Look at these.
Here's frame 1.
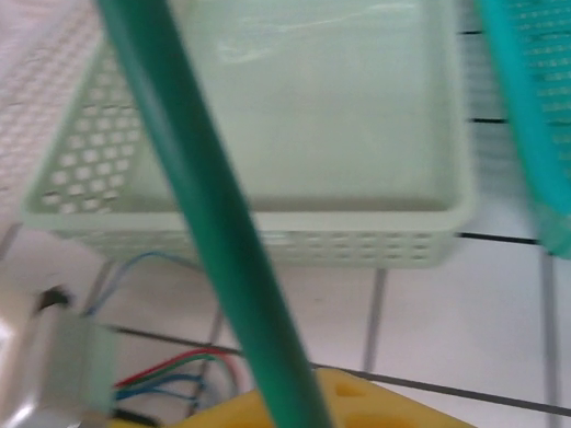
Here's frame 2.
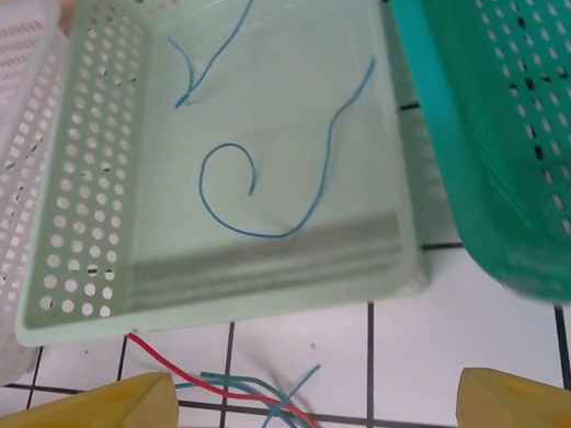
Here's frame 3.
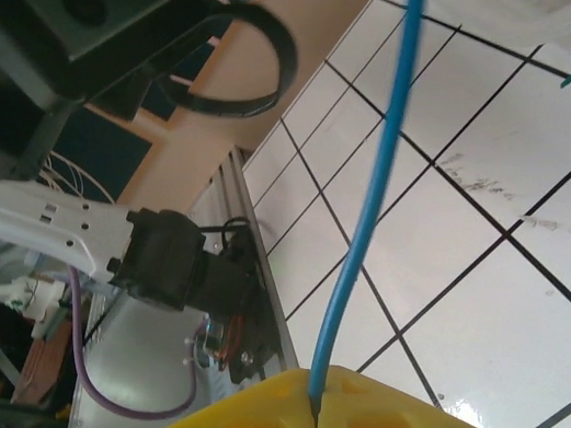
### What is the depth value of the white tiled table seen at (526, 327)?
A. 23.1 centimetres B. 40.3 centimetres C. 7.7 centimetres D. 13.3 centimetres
A

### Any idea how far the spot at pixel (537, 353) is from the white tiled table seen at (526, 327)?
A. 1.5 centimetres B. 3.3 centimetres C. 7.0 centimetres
A

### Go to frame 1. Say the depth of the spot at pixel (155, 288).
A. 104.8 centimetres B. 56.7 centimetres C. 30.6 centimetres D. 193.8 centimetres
C

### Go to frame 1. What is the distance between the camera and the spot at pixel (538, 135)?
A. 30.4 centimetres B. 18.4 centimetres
B

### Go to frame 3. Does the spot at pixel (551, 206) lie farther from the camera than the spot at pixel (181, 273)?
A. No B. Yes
A

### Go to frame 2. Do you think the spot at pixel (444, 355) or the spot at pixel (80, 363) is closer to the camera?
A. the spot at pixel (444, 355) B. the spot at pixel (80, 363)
A

